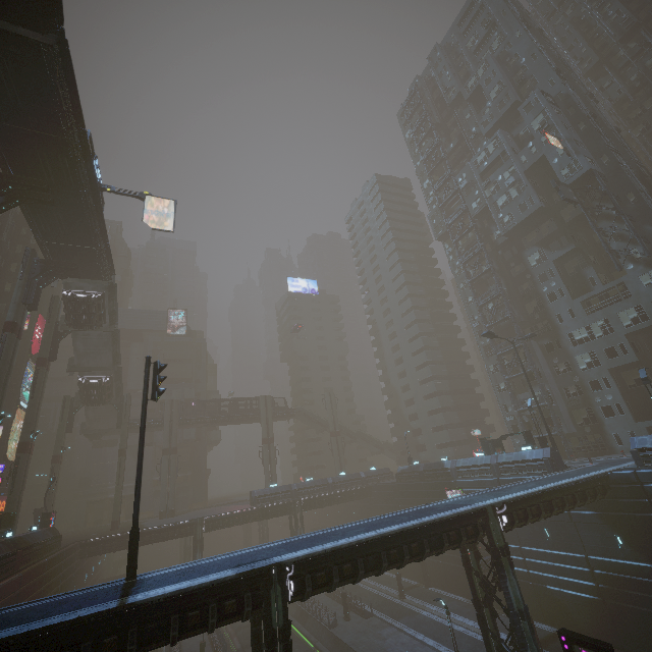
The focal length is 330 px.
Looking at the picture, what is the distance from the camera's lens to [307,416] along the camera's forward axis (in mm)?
67875

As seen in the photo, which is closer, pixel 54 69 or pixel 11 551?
pixel 54 69

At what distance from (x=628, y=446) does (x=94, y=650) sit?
4744 cm

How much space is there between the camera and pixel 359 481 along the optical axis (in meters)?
52.9

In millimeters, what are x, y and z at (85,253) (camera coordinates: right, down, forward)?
(-23927, -7234, 32375)

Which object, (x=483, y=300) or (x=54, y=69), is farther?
(x=483, y=300)

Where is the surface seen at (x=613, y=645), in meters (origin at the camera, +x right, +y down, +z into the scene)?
(21.75, 24.14, 24.64)

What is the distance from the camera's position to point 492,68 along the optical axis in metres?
51.3

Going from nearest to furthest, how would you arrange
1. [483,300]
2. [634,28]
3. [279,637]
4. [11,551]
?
[279,637] → [11,551] → [483,300] → [634,28]

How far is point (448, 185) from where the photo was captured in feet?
198

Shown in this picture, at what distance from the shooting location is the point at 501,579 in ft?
61.0

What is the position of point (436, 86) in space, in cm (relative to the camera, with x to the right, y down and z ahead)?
(2191, -4756, 6462)

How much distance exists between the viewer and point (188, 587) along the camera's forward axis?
11.8 metres

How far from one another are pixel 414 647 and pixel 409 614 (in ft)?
21.9

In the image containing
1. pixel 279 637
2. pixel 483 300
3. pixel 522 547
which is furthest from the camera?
pixel 483 300

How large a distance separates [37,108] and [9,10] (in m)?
4.87

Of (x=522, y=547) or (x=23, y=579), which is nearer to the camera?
(x=23, y=579)

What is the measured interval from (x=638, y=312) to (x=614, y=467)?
18912mm

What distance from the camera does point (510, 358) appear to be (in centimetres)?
4647

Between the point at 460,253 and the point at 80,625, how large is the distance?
57915 millimetres

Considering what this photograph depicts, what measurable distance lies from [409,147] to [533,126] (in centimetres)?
3202

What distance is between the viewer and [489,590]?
19.3 metres

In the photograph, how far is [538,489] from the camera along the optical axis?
20984 millimetres
